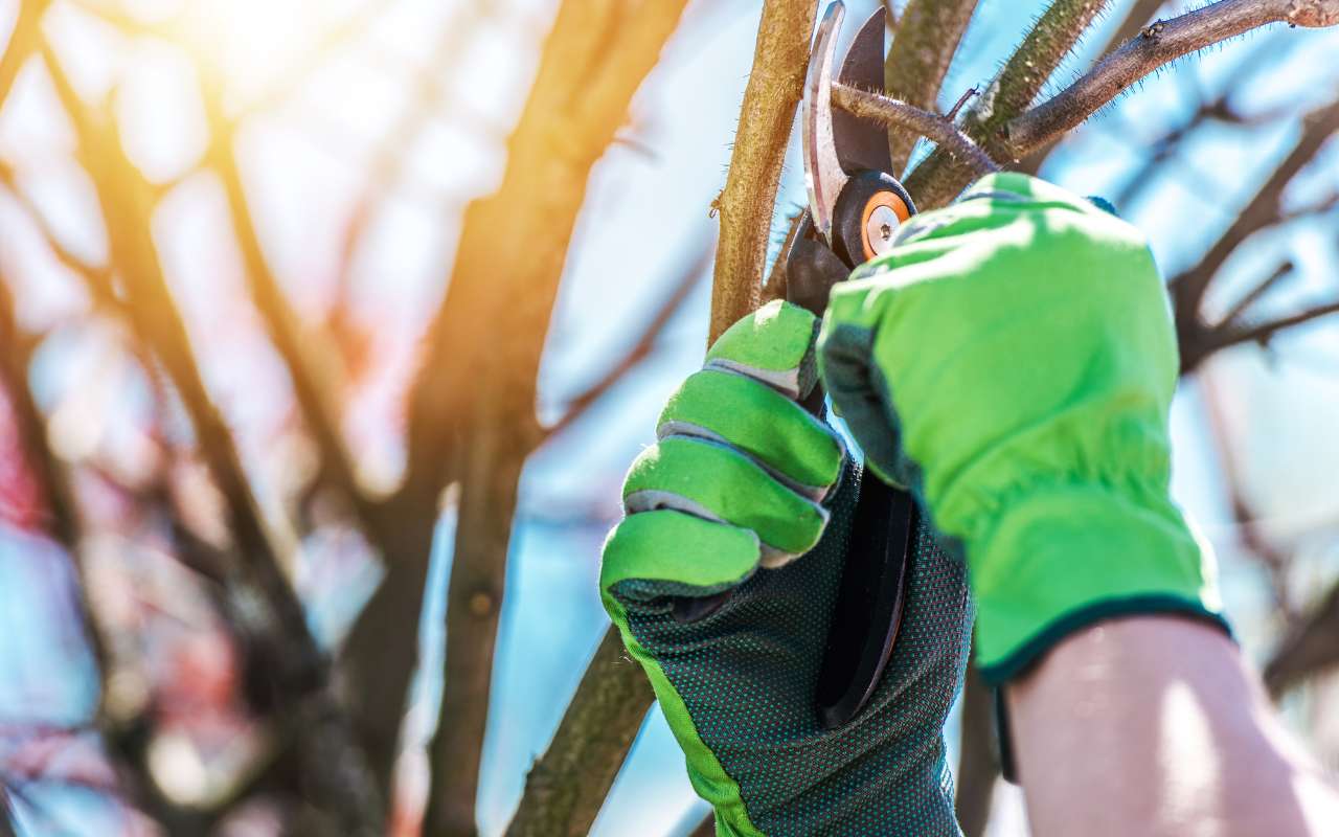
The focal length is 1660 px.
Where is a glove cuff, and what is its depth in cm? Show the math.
Position in the image: (1082, 570)
Edge pixels: (975, 594), (1197, 541)
Apparent span = √((1197 − 975)² + (594 − 541)²) = 228 px
Real span ≈ 7.4 cm
Depth = focal length × real span ÷ apparent span = 1660 × 7.4 ÷ 228 = 53.9 cm
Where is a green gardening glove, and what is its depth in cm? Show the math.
Position in the image: (1024, 407)
Edge pixels: (952, 206), (1101, 616)
Apparent span = √((1101 − 952)² + (616 − 206)²) = 436 px
Real span ≈ 14.8 cm
Depth = focal length × real span ÷ apparent span = 1660 × 14.8 ÷ 436 = 56.3 cm
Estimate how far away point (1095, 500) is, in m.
0.540
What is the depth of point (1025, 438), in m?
0.552
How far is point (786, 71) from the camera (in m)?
0.712
